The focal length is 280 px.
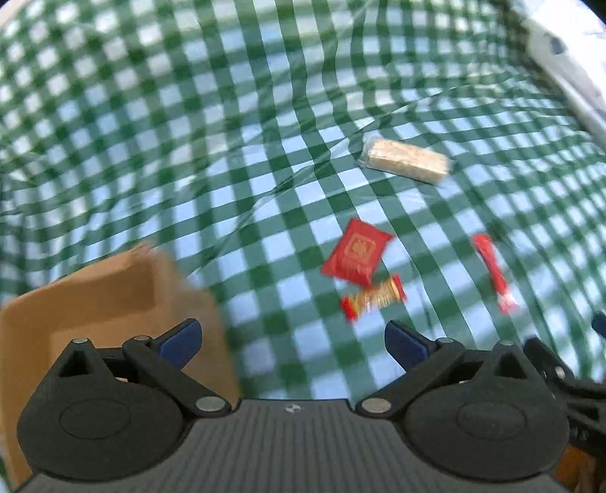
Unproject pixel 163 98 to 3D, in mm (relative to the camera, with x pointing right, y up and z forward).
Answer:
(-209, 246, 362)

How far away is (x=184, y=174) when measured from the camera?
0.396 m

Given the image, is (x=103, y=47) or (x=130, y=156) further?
(x=130, y=156)

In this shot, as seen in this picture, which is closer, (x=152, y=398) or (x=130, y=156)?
(x=152, y=398)

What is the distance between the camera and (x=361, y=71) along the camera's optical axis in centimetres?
40.8

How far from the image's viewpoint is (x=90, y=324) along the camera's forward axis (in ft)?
0.923

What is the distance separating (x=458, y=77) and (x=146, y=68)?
1.875 feet

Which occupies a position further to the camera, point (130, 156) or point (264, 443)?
point (130, 156)

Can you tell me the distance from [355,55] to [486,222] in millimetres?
342

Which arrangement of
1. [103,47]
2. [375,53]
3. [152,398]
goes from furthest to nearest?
[375,53] > [103,47] > [152,398]

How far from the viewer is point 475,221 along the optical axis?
0.304 m

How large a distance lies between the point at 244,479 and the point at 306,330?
0.814ft

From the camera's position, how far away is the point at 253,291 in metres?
0.309

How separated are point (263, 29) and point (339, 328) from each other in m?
0.434

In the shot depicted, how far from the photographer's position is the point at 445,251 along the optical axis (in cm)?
29.5

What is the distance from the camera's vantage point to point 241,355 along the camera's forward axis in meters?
0.277

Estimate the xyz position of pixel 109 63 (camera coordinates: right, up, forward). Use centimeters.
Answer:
(-28.9, 29.5, 29.1)

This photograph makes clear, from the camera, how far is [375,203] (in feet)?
1.105

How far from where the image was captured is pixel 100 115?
0.343 metres

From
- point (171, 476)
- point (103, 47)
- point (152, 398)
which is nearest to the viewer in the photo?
point (171, 476)

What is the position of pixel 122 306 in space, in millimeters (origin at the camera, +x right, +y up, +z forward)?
(-188, -58, 262)

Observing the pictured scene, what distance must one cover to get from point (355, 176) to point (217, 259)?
20.6cm

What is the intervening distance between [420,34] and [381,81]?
14.7cm
